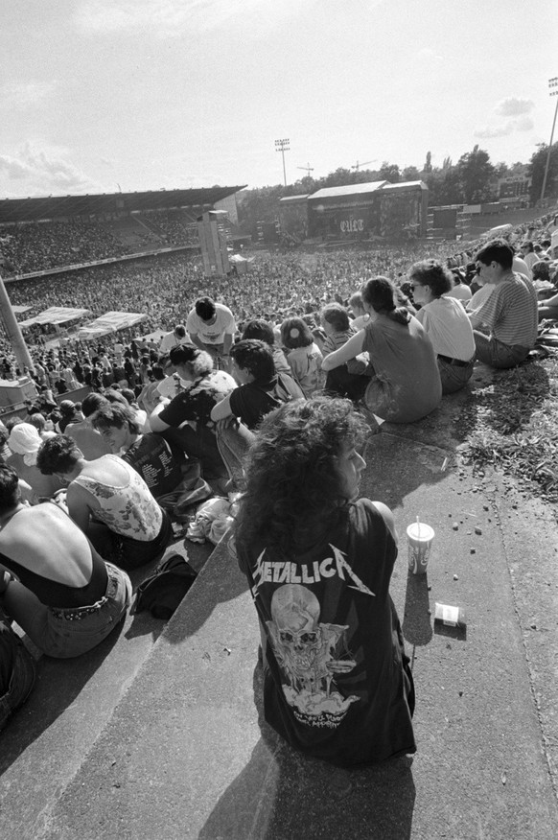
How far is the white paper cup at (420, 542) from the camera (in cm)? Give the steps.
Endpoints: (417, 516), (421, 575)
True size ~ 31.2 cm
Apparent size = sqrt((421 - 417)**2 + (575 - 516)**2) = 59 px
Focal length ~ 450 px
Distance from the camera = focal length * true size / apparent size = 450 * 31.2 / 59 = 238.0 cm
